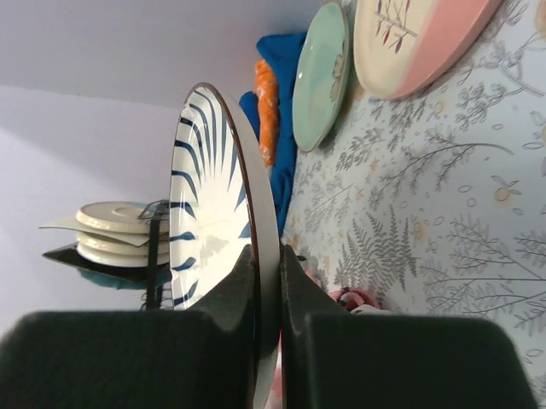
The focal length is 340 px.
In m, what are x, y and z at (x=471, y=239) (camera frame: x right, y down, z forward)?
(0.127, 0.020, 0.213)

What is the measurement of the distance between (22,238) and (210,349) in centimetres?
106.8

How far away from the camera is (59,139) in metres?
0.92

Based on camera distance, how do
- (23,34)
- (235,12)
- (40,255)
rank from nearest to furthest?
(235,12) < (23,34) < (40,255)

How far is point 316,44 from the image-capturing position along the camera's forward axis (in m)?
0.49

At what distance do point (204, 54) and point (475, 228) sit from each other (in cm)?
66.2

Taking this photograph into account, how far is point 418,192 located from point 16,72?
1.02m

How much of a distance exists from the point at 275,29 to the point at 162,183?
21.82 inches

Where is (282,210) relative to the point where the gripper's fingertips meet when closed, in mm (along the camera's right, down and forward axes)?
(19, -14, 475)

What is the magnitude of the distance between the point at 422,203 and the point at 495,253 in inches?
2.96

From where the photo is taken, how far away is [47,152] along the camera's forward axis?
0.91m

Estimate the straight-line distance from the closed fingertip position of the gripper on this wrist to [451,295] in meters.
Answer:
0.15

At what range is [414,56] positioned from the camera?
0.894ft

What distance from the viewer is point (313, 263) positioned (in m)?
0.48

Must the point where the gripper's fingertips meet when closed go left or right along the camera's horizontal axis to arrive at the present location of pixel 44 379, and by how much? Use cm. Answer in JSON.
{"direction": "left", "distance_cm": 2.0}

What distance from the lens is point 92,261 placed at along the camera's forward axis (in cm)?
64.3

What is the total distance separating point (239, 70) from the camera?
2.504 ft

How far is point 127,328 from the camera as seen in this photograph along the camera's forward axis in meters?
0.03

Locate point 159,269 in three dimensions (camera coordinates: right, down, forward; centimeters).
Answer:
(-22.5, 12.2, 66.3)

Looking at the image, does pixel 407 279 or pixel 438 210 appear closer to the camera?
pixel 438 210

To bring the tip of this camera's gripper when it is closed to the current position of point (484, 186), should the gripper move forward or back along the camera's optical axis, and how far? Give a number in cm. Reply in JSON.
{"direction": "forward", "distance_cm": 5.8}

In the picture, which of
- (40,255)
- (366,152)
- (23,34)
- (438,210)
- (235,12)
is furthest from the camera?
(40,255)

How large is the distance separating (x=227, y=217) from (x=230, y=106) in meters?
0.07

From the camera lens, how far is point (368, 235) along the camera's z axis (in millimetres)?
338

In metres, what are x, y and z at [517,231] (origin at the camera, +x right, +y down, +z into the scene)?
(0.134, 0.013, 0.182)
